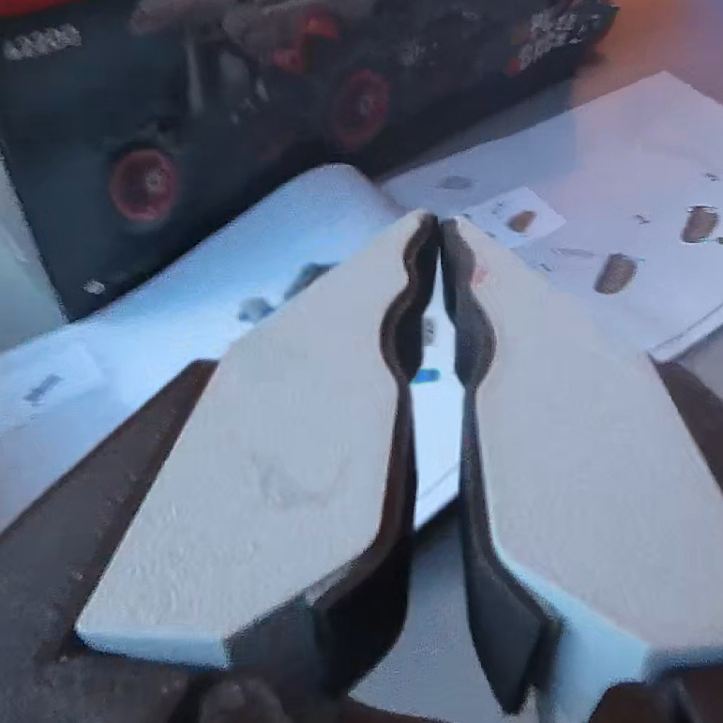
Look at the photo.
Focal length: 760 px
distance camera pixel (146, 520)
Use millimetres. I'd estimate 79 mm.
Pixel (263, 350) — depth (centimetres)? It's about 10.0 cm away.
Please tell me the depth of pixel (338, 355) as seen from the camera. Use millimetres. I'd estimate 98 mm.
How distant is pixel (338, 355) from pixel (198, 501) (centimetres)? approx 2.6 cm
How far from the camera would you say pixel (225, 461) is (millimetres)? The depth is 85 mm.
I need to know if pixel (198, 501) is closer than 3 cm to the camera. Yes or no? No
